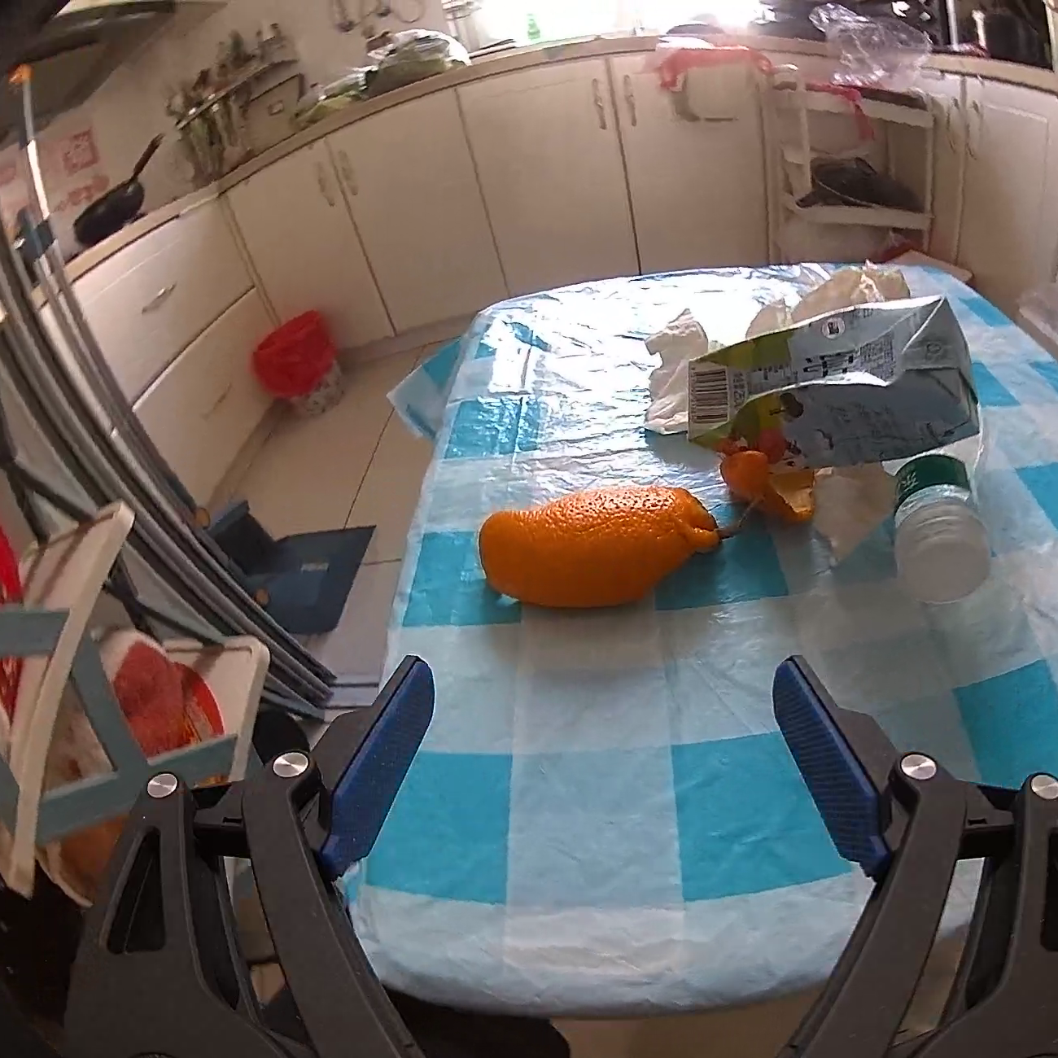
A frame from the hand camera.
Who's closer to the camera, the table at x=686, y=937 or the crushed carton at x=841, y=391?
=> The table.
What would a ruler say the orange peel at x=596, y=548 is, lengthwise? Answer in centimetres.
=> 10.0cm.
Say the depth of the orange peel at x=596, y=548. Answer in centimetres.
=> 19.5cm.
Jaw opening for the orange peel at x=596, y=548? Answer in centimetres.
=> 4.8cm.
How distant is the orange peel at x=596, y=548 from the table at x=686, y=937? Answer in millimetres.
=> 145mm.
